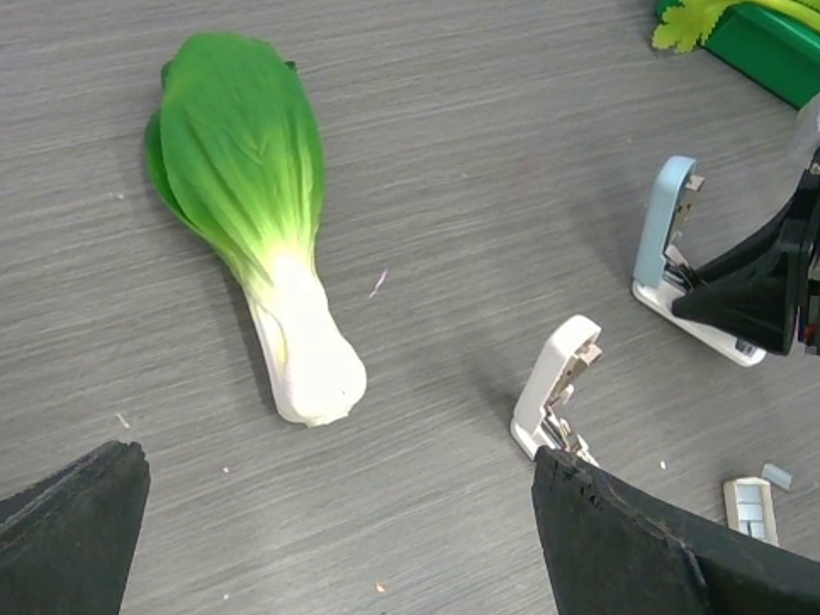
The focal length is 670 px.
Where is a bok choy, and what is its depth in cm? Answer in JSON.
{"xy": [233, 140], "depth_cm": 37.9}
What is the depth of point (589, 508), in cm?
11.5
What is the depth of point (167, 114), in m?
0.385
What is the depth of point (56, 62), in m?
0.435
